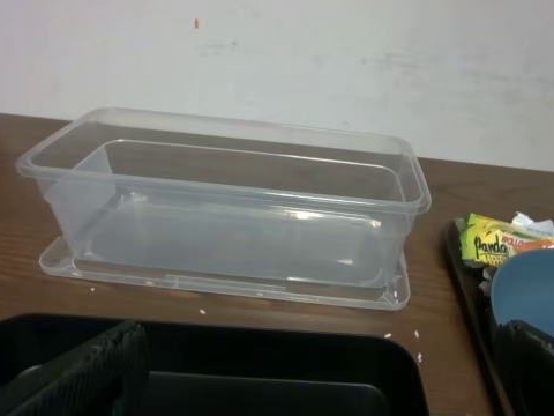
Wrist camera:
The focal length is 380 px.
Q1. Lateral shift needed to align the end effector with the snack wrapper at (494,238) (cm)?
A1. Looks like 16.3 centimeters right.

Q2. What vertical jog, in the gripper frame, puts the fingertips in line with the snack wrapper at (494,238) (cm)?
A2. The gripper should go 10.6 centimeters down.

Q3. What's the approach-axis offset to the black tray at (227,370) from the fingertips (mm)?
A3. Roughly 110 millimeters ahead of the tips.

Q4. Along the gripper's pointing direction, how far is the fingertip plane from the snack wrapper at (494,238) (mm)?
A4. 231 millimeters more.

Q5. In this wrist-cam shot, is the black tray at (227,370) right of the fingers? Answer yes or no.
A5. no

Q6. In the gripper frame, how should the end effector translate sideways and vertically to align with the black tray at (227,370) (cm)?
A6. The gripper should go 6.3 centimeters left and 13.9 centimeters down.

